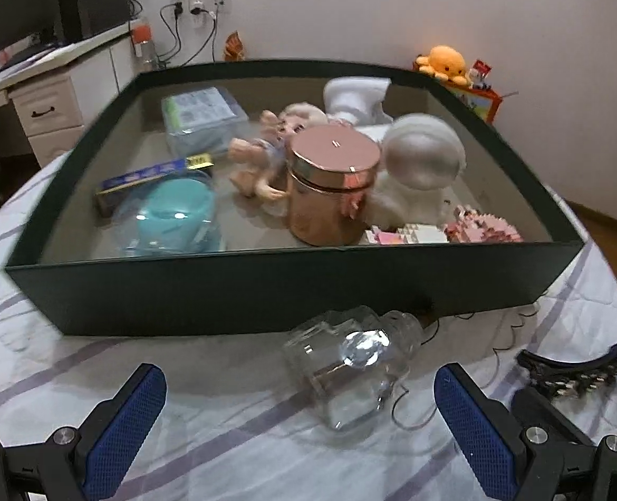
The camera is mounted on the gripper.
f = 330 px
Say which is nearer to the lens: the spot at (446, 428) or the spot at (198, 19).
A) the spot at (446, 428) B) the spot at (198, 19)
A
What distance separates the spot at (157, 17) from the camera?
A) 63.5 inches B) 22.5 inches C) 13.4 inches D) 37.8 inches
D
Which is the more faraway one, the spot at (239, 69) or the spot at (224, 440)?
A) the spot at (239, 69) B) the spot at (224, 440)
A
